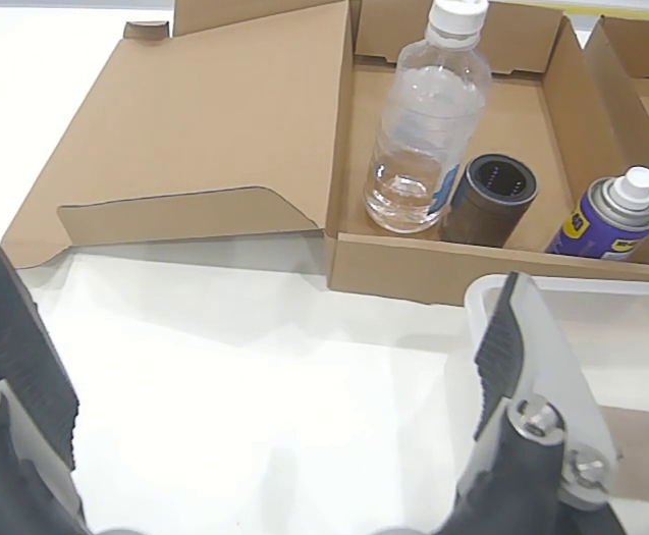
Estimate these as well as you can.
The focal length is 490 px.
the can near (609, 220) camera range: 31.4cm.
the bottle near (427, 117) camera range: 31.3cm.
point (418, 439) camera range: 32.1cm.
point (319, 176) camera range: 35.4cm.
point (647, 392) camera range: 35.5cm.
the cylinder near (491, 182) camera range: 37.8cm.
